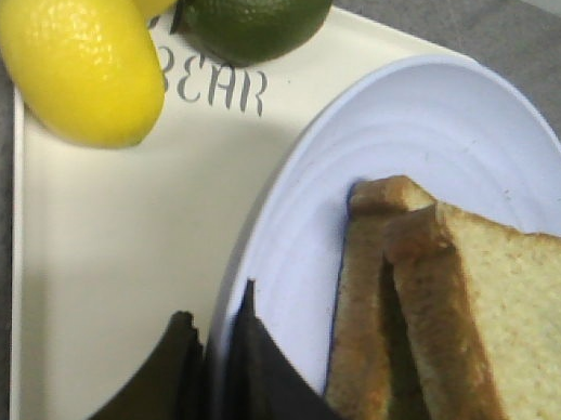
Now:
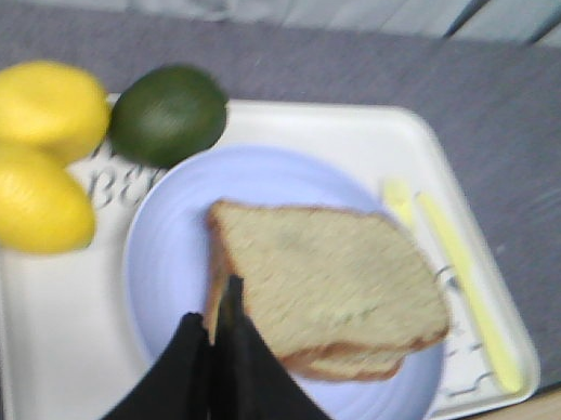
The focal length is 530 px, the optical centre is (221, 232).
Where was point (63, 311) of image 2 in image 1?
[99, 220]
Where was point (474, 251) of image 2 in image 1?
hidden
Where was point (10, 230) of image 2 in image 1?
[65, 90]
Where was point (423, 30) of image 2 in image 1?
out of view
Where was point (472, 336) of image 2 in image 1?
hidden
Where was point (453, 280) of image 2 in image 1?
hidden
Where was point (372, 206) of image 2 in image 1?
hidden
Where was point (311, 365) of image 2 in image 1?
hidden
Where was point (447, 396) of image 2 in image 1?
hidden
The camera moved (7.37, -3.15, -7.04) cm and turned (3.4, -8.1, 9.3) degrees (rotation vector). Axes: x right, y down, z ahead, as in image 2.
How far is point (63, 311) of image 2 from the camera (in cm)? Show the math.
In image 1: (99, 220)
Lens distortion: small
Without the rotation = (99, 220) rotated by (-3.4, 8.1, -9.3) degrees = (178, 265)
Shift in x = 178 - 63 = 115 px
Pixels from centre = 178 - 221 = -43 px
Depth = (focal length * move right - pixels from centre * move ahead) / shift = (530 * 7.37 - (-43) * (-7.04)) / 115 = (3906.1 - 302.72) / 115 = 3603.38 / 115 = 31.3 cm
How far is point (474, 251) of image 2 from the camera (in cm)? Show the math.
In image 1: hidden, so can't triangulate
Depth by eye: about 44.9 cm
